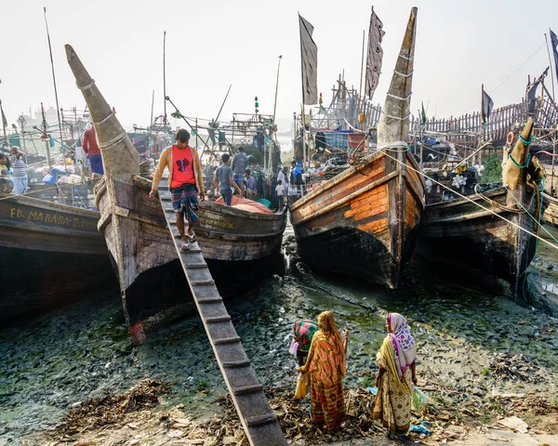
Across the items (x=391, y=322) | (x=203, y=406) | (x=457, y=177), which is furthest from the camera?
(x=457, y=177)

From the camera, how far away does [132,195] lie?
20.4 ft

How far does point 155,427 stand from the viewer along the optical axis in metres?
4.30

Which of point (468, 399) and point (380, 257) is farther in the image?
point (380, 257)

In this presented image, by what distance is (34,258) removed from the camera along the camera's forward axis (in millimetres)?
7570

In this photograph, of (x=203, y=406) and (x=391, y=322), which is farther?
(x=203, y=406)

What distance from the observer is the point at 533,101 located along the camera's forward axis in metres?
18.4

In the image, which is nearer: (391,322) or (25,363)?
(391,322)

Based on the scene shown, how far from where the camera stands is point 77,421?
4520mm

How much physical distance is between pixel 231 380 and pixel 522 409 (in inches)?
133

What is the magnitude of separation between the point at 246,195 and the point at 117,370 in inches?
256

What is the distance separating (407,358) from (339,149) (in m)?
12.1

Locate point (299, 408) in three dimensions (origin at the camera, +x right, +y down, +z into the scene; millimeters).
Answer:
(239, 2122, 4516)

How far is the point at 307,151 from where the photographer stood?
63.8ft

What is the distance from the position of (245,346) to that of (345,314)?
88.9 inches

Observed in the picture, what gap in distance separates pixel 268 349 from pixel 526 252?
5.60 m

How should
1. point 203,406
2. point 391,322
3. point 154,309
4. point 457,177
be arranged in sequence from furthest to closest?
point 457,177
point 154,309
point 203,406
point 391,322

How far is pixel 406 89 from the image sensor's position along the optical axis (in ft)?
23.7

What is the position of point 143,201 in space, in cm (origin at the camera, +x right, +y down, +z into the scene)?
(-216, -35, 631)

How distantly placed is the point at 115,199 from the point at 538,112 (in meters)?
20.6

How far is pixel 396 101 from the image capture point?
7.32 meters

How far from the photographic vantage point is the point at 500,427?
165 inches

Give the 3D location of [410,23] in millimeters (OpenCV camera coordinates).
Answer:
(2309, -3500, 6926)
